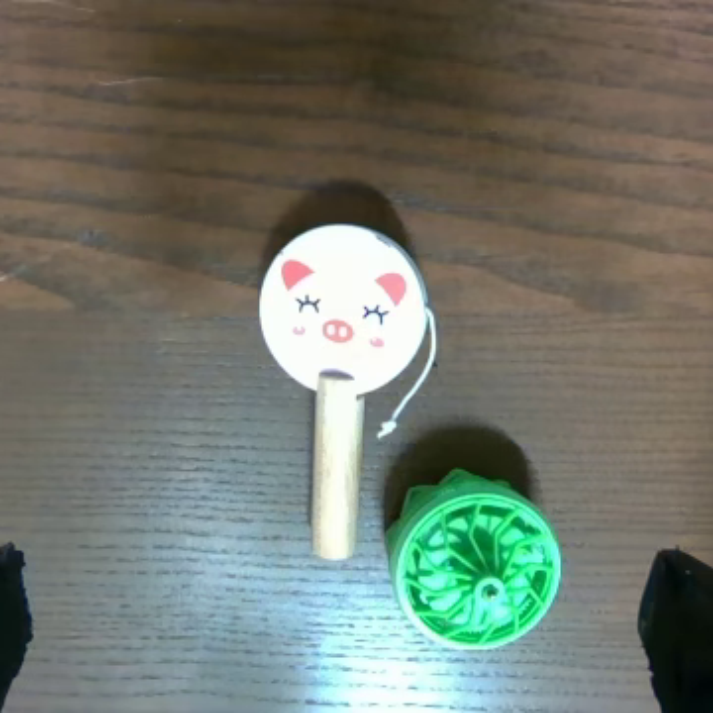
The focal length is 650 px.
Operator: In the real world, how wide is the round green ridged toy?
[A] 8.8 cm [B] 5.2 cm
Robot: B
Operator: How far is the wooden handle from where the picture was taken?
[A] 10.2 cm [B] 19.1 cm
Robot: B
